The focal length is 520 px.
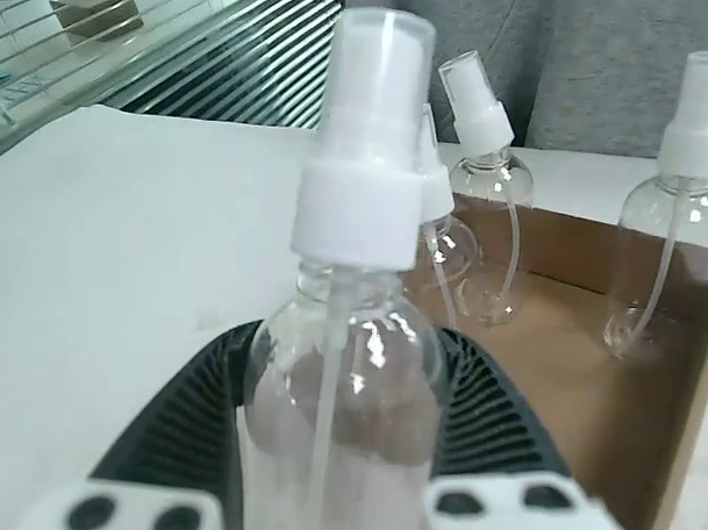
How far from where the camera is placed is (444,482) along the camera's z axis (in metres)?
0.079

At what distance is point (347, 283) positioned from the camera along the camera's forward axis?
99 mm

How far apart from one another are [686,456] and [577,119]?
281 mm

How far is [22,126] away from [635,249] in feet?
2.328

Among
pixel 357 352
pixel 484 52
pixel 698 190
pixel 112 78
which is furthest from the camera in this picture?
pixel 112 78

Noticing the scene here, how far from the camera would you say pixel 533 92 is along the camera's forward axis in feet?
1.377

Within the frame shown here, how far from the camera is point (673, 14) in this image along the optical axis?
1.022ft

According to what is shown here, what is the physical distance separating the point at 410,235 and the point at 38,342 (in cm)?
36.6

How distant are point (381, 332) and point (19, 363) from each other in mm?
353

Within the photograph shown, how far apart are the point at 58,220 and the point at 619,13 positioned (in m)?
0.487

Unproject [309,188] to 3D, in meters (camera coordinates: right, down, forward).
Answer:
(-0.008, -0.014, 0.096)

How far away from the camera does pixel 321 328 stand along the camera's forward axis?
0.336 feet

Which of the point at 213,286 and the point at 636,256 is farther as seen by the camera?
the point at 213,286

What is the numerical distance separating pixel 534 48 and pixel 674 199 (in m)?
0.229

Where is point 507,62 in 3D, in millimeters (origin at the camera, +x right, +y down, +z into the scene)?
(120, -159, 410)

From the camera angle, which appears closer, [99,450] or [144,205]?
[99,450]

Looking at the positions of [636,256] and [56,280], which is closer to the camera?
[636,256]

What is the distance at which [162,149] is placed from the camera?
56.7cm

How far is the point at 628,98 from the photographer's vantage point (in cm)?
36.0

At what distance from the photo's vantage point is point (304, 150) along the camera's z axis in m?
0.516

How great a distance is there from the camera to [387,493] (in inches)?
4.29

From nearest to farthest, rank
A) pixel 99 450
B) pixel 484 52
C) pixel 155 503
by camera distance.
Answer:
pixel 155 503 < pixel 99 450 < pixel 484 52

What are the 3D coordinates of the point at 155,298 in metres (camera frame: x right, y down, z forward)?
(-0.147, 0.024, 0.390)
